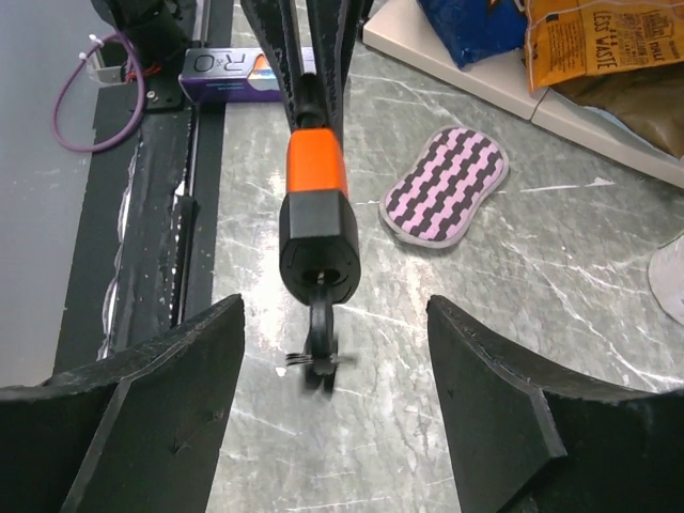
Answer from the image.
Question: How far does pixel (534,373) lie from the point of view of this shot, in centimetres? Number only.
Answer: 8.0

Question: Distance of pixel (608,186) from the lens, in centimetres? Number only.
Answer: 44.2

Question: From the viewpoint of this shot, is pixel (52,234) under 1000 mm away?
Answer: Yep

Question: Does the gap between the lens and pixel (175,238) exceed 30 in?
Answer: Nope

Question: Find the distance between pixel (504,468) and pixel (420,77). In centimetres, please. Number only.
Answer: 51.0

